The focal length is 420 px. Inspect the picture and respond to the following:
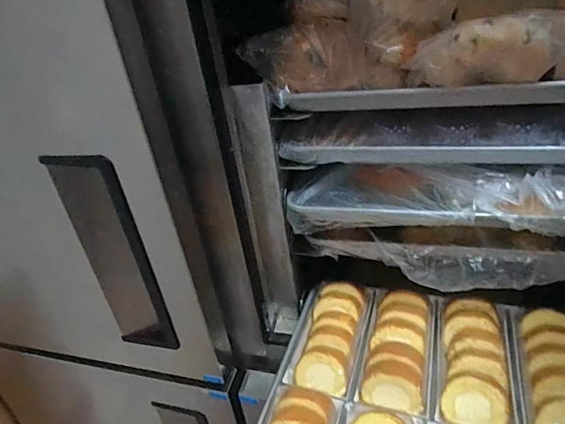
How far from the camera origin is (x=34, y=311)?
3.439 ft

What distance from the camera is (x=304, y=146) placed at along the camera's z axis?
1.710ft

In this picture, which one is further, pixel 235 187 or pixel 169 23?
pixel 235 187

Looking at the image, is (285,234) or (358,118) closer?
(358,118)

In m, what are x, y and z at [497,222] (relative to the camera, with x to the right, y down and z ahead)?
(0.237, 0.011, 0.482)

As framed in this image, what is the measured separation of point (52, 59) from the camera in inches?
37.89

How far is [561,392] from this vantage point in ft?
1.587

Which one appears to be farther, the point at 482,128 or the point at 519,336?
the point at 519,336

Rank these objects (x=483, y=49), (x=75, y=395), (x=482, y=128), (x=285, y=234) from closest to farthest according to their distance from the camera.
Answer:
1. (x=483, y=49)
2. (x=482, y=128)
3. (x=285, y=234)
4. (x=75, y=395)

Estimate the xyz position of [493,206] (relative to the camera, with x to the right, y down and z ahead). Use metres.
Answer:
(0.233, -0.007, 0.483)

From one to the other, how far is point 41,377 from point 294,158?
96.7 cm

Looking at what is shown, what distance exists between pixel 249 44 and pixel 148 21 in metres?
0.125

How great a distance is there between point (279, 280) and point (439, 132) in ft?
1.010

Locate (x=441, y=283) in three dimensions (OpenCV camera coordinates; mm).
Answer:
(202, 91, 559)

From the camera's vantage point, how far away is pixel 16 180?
0.931m

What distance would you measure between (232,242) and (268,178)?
0.108m

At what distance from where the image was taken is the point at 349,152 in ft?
1.686

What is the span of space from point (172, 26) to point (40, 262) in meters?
0.848

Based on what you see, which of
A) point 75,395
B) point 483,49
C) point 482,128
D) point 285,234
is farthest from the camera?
point 75,395

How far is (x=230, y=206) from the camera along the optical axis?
543 mm

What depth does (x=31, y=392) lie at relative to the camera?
3.502ft

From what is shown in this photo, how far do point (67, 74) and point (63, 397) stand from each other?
2.763 feet

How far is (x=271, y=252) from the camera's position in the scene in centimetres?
62.4
